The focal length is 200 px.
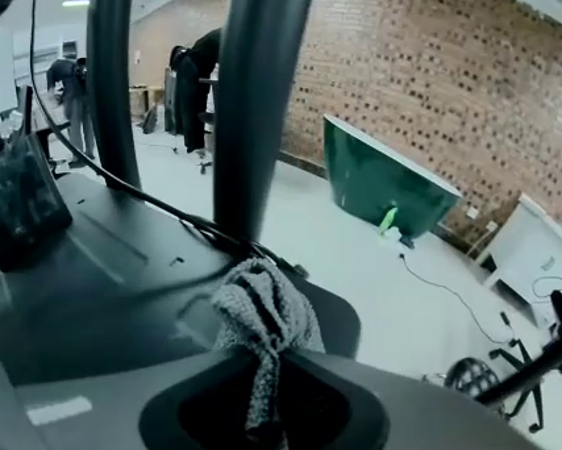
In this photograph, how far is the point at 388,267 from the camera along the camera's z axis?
120.3cm

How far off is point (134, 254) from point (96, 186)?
175 mm

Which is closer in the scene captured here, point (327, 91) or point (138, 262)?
point (138, 262)

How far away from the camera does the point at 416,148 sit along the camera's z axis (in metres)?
1.647

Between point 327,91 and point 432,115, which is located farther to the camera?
point 327,91

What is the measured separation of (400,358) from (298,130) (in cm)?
231.5

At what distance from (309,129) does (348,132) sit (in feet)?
2.983

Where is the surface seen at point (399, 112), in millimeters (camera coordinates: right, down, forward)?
(1096, -1065, 1610)

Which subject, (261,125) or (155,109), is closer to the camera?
(261,125)

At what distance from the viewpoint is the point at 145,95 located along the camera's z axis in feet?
10.109

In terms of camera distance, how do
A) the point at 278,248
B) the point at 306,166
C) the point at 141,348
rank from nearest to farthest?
the point at 141,348 → the point at 278,248 → the point at 306,166

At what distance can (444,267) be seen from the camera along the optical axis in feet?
4.389

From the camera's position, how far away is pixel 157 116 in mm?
2870

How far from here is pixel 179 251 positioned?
0.154 meters

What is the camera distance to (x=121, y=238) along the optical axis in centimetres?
15.1

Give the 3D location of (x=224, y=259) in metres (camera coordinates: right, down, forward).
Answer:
(-0.046, 0.028, 0.157)

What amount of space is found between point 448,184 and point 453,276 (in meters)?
0.763

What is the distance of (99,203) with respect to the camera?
7.38 inches

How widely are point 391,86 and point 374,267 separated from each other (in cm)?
165.5

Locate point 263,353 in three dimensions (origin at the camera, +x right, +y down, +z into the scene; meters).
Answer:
(-0.008, 0.060, 0.082)

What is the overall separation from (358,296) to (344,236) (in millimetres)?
521

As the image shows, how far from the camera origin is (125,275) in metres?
0.123

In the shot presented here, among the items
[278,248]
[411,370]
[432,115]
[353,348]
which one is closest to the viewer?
[353,348]
